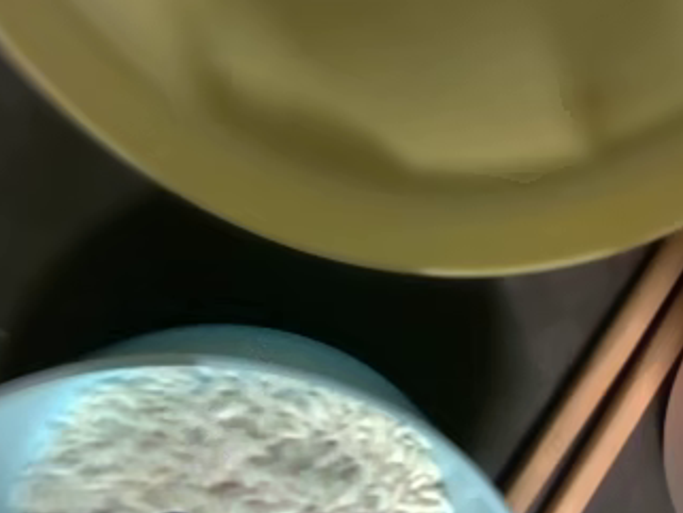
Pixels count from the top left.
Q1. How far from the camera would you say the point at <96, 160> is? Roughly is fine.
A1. 0.14 m

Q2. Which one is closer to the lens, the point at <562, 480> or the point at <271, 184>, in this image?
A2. the point at <271, 184>

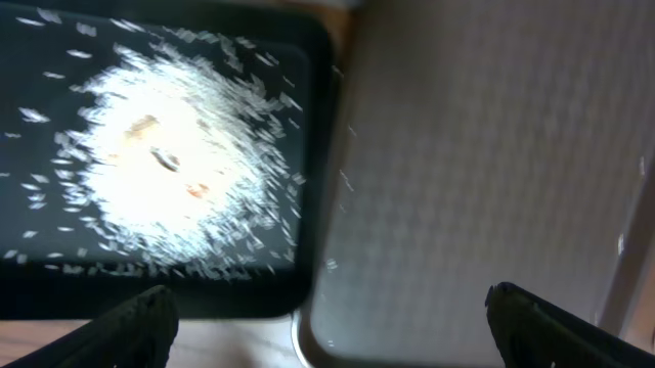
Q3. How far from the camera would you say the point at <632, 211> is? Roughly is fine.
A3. 0.29 m

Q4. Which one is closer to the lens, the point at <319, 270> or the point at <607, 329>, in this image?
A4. the point at <319, 270>

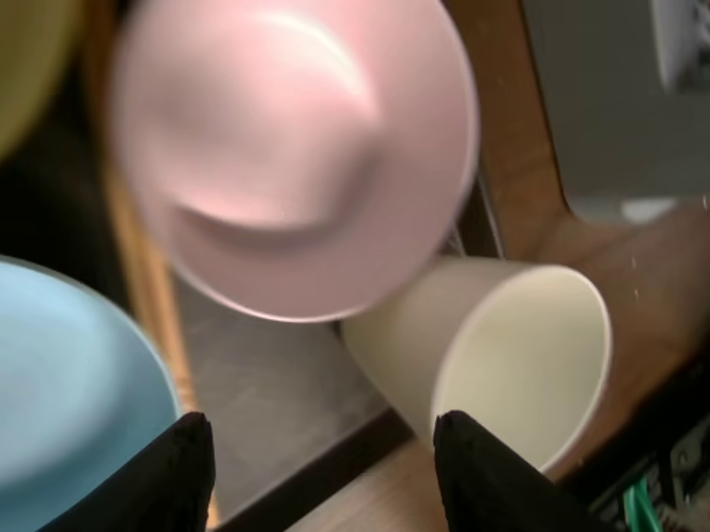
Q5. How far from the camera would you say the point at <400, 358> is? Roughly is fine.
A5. 0.16 m

